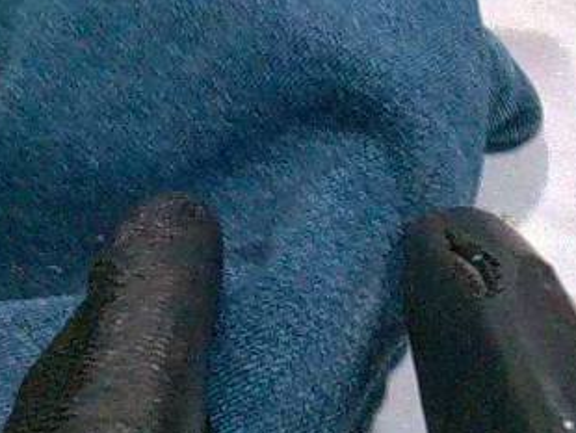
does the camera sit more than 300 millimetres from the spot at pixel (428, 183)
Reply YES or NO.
NO
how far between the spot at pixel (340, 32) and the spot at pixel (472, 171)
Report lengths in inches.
about 1.2 inches
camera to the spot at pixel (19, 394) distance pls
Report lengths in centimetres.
about 6.6 centimetres
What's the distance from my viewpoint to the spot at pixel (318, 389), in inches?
about 3.7 inches
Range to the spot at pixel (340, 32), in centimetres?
about 10.9 centimetres
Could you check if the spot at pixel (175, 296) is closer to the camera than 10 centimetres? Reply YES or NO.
YES
